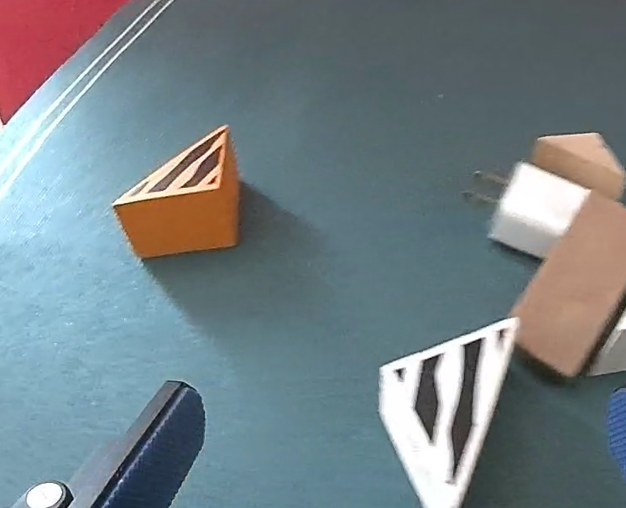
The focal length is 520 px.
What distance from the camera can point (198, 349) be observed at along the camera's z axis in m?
0.17

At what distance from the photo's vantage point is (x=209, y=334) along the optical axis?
6.80 inches

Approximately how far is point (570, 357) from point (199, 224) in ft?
0.44

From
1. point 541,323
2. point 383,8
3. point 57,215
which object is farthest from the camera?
point 383,8

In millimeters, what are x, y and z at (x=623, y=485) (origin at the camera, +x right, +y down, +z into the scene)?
(88, 70, 121)

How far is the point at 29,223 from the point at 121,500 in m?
0.18

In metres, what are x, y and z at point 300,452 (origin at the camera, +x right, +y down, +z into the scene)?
(-0.005, 0.057, 0.143)

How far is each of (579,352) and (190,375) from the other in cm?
12.2

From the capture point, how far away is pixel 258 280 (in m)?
0.19

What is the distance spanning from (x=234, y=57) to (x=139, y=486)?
27.4 centimetres

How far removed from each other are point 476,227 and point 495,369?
8.3 centimetres

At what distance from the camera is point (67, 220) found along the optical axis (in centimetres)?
21.8

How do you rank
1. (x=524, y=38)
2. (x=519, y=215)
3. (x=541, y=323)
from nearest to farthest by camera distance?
(x=541, y=323) → (x=519, y=215) → (x=524, y=38)

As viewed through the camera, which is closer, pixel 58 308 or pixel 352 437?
pixel 352 437

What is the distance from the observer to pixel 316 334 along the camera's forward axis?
169mm

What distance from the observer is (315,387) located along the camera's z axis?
0.514 ft

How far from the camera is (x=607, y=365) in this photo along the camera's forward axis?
0.14 metres

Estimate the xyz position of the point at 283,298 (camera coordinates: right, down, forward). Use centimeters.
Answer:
(-1.1, 1.5, 18.1)

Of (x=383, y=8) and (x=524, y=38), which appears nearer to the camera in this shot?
(x=524, y=38)

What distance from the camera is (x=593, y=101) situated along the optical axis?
0.25 m

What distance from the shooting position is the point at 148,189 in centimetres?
18.0

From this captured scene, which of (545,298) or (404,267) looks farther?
(404,267)

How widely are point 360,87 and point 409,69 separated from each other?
0.04 m
